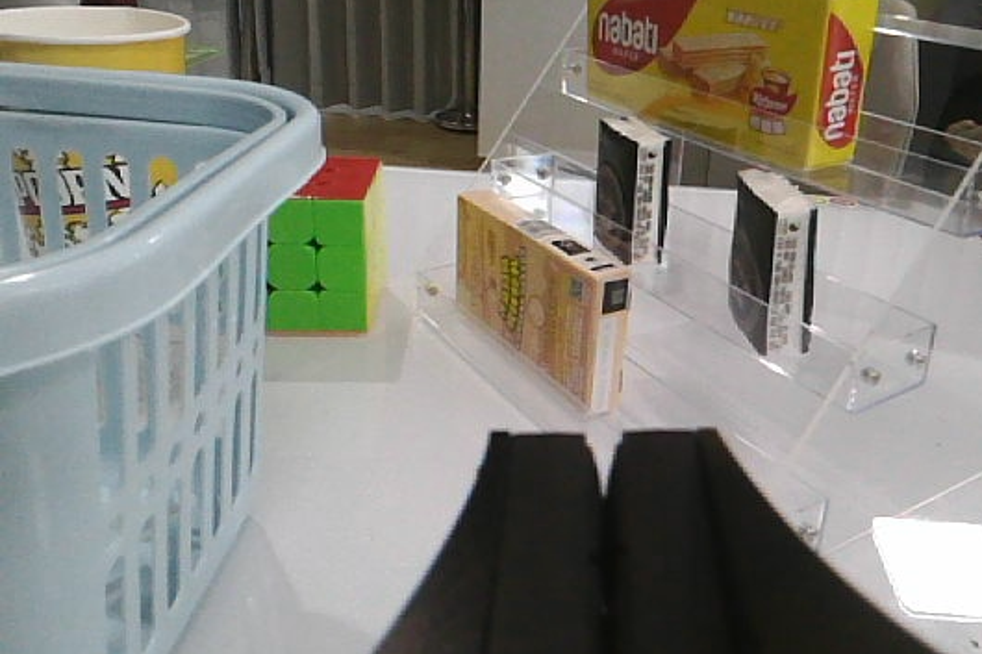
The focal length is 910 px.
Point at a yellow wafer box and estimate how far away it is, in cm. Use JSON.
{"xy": [734, 43], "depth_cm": 48.5}
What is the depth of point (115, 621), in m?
0.28
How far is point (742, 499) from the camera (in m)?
0.10
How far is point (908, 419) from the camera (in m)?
0.53
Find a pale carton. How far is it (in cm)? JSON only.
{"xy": [540, 293], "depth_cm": 51.7}
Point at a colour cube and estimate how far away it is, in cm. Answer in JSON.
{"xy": [325, 247], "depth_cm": 55.3}
